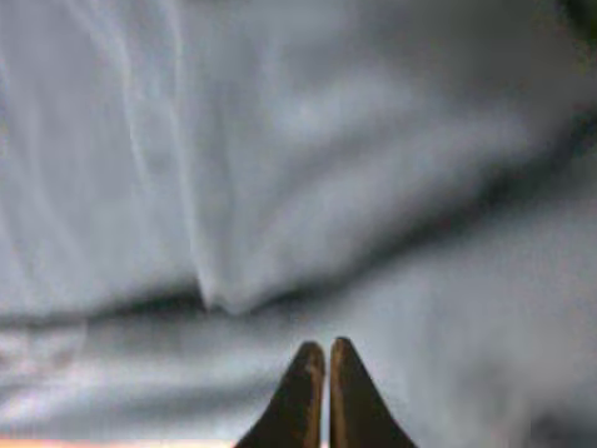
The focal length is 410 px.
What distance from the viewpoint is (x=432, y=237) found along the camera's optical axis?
180mm

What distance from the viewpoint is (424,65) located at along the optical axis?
6.50 inches

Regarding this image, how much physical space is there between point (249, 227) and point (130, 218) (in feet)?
0.27

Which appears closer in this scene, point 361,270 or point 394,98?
point 394,98

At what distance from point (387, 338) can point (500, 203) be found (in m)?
0.09

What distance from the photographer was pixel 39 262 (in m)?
0.29

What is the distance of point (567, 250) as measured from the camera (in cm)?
15.8

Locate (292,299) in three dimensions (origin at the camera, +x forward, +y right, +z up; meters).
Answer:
(0.219, -0.003, -0.041)

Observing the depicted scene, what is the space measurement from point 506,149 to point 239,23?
0.441ft

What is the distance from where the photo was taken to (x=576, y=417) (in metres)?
0.17

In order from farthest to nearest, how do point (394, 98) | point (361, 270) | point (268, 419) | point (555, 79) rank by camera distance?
1. point (361, 270)
2. point (394, 98)
3. point (555, 79)
4. point (268, 419)

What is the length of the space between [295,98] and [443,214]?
0.285ft

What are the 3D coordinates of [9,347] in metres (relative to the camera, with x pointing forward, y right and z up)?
(0.338, -0.230, -0.098)

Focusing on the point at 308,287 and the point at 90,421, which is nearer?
the point at 308,287

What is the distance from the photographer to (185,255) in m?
0.24

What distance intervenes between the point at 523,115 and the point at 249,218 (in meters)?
0.14

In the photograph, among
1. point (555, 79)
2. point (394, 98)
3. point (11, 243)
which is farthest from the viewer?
point (11, 243)

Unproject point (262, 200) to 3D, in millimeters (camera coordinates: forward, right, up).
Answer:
(212, -18, 12)

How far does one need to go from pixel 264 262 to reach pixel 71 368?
0.20 metres

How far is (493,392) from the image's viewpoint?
18.6cm

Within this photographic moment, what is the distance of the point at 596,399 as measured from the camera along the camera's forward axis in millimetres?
168

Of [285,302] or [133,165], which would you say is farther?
[133,165]

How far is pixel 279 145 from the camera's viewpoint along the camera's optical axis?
201 millimetres
